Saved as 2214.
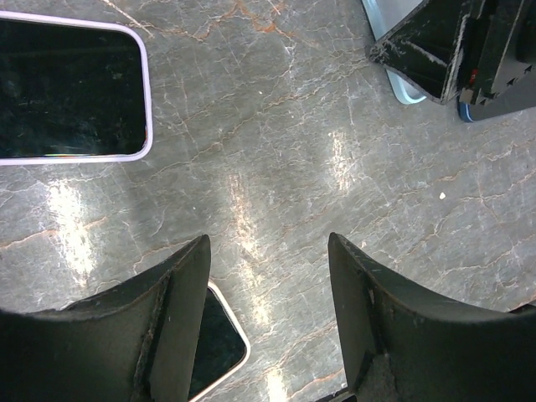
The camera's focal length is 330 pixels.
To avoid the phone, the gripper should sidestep right.
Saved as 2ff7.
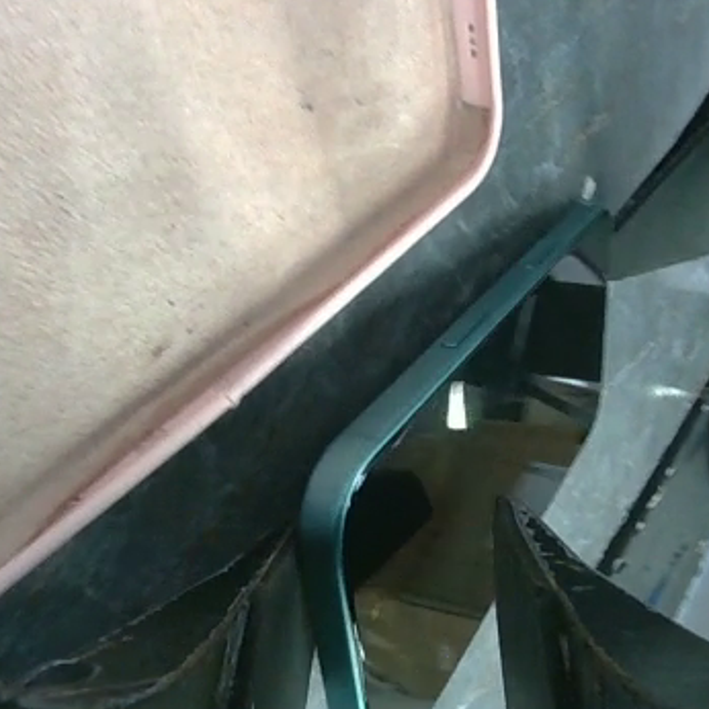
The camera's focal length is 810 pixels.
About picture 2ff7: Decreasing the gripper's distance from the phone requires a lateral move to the right.
